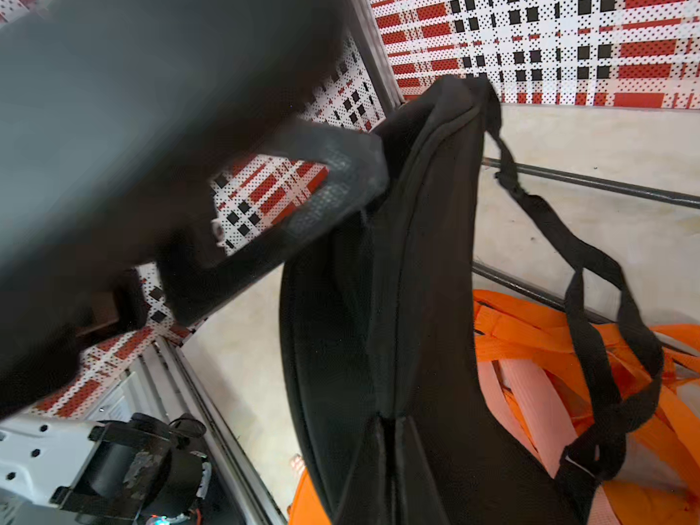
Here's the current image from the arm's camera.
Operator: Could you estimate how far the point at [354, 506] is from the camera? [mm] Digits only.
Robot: 64
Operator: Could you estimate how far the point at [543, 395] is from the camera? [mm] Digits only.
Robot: 300
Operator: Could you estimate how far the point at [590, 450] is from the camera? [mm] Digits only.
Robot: 243
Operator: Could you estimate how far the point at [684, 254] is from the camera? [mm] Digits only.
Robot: 334
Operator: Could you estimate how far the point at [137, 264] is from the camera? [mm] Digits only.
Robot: 70
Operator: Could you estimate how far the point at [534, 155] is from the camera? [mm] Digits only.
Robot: 514
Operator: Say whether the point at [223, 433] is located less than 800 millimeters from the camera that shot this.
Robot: yes
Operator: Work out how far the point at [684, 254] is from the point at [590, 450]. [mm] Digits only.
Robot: 251
